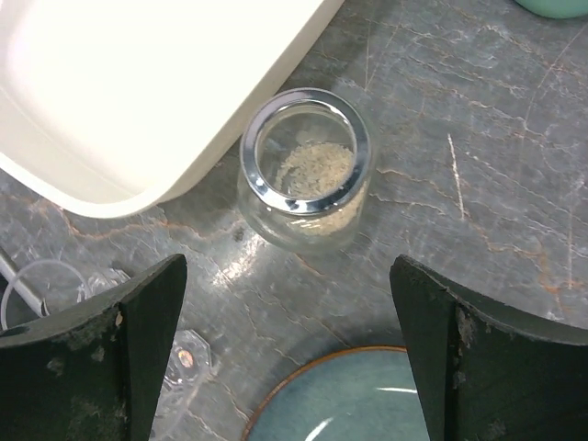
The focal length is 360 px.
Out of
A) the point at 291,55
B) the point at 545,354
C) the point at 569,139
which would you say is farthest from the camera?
the point at 569,139

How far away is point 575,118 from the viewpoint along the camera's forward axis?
10.73 inches

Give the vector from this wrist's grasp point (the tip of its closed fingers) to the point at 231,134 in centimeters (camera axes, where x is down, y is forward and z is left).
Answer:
(-8.0, 10.7, 4.2)

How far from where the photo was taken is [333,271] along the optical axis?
0.921 feet

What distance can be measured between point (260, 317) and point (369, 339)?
0.282ft

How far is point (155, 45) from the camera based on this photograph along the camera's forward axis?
317mm

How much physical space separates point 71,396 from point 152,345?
42 millimetres

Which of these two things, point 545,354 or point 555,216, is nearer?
point 545,354

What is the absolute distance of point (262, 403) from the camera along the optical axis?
25.1 cm

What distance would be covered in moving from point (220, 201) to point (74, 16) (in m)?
0.23

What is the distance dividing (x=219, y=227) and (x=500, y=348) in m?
0.24

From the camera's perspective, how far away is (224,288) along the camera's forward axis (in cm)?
28.9

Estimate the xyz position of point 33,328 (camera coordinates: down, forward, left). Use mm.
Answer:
(24, 80, 58)

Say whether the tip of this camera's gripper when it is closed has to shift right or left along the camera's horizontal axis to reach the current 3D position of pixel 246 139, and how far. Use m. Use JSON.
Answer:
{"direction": "left", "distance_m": 0.022}

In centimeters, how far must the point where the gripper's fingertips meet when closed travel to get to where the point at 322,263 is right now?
13.6

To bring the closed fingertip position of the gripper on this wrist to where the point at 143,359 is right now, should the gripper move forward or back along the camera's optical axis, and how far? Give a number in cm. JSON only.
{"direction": "back", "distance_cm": 4.2}

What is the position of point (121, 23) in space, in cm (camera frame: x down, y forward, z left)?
(-18.0, 32.3, 15.5)

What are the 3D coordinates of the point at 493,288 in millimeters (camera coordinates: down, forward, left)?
(50, 266, -151)

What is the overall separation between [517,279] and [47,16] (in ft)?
1.52

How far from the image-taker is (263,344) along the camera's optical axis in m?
0.28

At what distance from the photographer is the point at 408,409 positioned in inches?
9.95

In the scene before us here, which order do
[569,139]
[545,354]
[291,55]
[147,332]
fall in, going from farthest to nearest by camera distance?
1. [569,139]
2. [291,55]
3. [147,332]
4. [545,354]

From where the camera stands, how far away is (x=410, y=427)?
0.25 metres

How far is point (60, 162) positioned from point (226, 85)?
14.4 cm

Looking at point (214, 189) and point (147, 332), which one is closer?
point (147, 332)

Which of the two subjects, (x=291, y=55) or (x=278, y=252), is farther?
(x=278, y=252)

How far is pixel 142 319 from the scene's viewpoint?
10.7 centimetres
